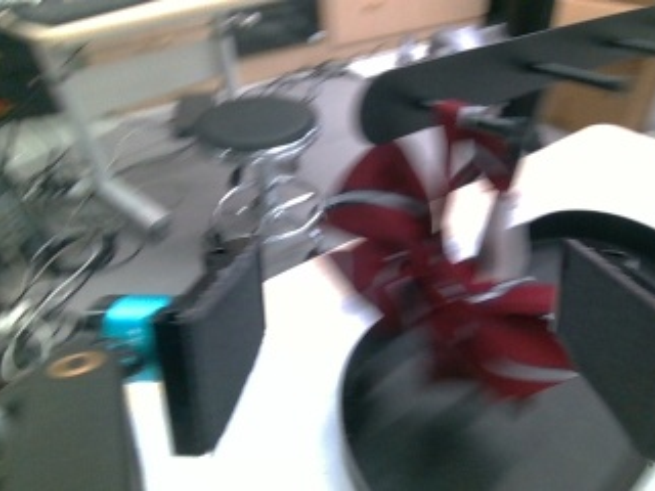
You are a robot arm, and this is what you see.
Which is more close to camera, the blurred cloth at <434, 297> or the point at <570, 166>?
The blurred cloth at <434, 297>
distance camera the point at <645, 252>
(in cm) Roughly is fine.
33 cm
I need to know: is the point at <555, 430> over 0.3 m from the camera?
No
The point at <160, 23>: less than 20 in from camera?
No
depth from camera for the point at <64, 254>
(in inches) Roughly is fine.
56 in
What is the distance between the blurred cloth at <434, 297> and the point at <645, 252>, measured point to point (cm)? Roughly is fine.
25 cm
